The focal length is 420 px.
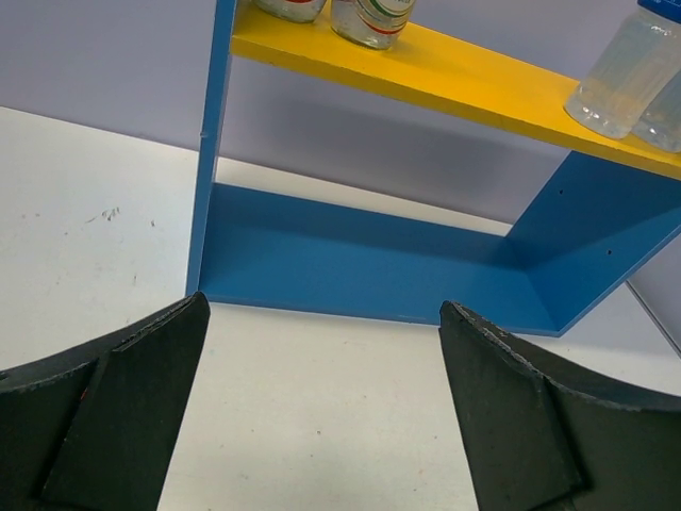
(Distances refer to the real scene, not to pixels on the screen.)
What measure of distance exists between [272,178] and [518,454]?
0.598m

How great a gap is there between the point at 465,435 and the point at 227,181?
21.58 inches

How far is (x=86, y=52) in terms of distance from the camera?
20.79 inches

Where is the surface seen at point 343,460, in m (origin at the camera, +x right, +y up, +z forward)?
(0.004, -0.186, 0.380)

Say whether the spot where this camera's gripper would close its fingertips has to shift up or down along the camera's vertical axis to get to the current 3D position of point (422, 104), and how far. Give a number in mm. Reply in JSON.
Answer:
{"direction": "up", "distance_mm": 135}

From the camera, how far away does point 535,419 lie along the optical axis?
7.6 centimetres

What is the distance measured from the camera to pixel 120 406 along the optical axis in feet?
0.303

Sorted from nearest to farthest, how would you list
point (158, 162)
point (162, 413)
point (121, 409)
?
point (121, 409)
point (162, 413)
point (158, 162)

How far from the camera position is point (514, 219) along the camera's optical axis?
0.774m

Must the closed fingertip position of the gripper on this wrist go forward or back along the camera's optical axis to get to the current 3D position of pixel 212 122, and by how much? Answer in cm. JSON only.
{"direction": "forward", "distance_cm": 17.0}

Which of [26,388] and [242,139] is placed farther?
[242,139]

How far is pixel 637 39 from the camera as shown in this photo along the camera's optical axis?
349 millimetres

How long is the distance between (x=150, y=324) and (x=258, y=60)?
0.755 ft

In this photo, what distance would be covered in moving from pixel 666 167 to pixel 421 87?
0.258 meters

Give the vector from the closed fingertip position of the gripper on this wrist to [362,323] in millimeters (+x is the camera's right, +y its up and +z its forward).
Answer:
(34, -60, 352)

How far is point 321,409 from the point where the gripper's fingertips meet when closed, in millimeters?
291

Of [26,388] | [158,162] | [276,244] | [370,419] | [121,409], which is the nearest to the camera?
[26,388]

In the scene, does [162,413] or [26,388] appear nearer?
[26,388]

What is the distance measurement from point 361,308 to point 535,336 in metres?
0.267

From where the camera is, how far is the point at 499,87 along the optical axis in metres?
0.385

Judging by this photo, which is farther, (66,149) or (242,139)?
(242,139)

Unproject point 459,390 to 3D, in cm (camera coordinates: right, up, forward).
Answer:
(3.6, -4.0, 12.4)

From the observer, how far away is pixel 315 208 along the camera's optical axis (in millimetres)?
615

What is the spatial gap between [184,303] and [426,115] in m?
0.568

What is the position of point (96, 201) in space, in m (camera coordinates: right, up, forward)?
(-0.296, 0.069, 0.503)

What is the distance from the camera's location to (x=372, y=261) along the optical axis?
1.874 ft

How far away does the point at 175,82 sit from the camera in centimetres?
56.2
